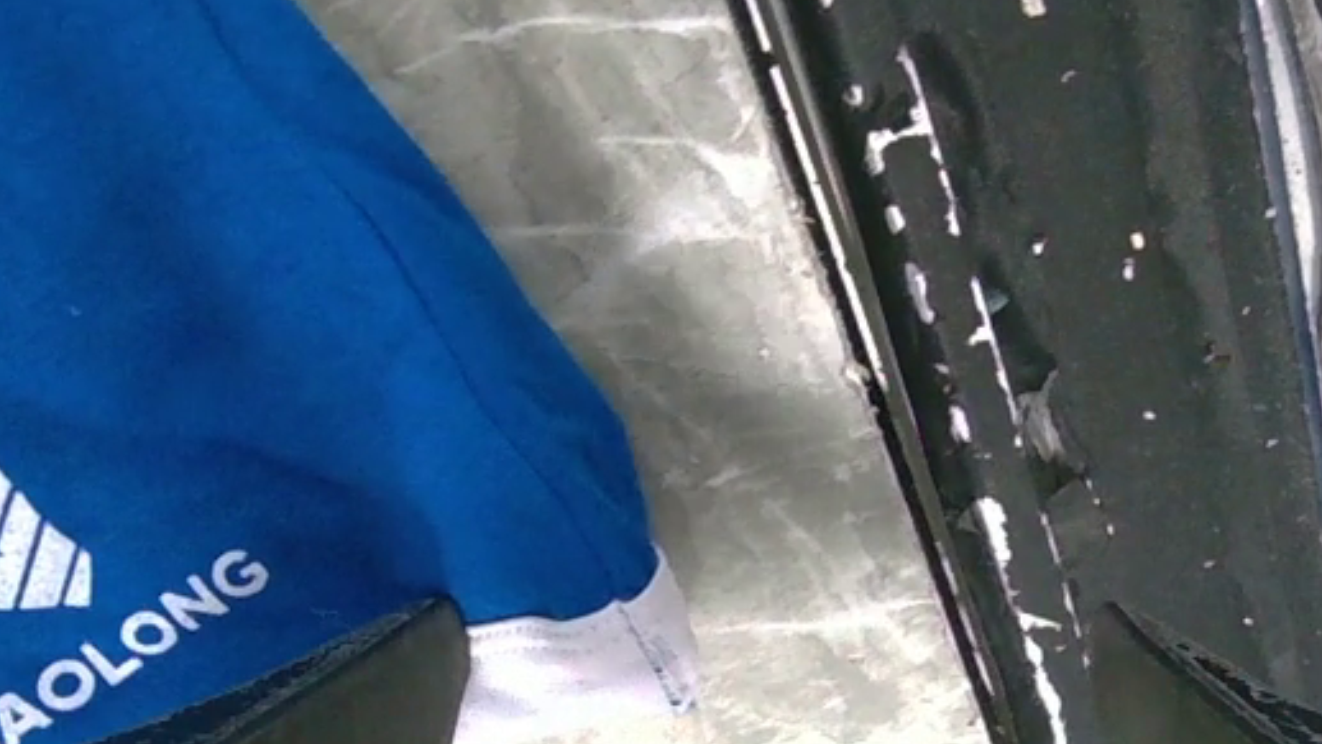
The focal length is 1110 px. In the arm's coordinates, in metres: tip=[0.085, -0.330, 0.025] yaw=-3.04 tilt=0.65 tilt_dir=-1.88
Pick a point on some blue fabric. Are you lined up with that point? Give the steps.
Blue fabric: at (129, 297)
Going straight down, the gripper lands at: (740, 579)
Gap right in the image: about -0.073 m
Gap up in the image: about 0.045 m
Image right, in the arm's axes = (cos(yaw), sin(yaw)) = (cos(-3.04), sin(-3.04)) = (-0.995, -0.101)
Image up, in the arm's axes = (-sin(yaw), cos(yaw)) = (0.101, -0.995)
Move = gap right * image right + gap up * image up = -0.073 * (-0.995, -0.101) + 0.045 * (0.101, -0.995) = (0.077, -0.037) m
New position = tip + move = (0.085, -0.330) + (0.077, -0.037) = (0.162, -0.367) m
Length of the move = sqrt(0.077^2 + (-0.037)^2) = 0.085 m
Lined up (within 0.02 m)? 0.085 >= 0.02, so no
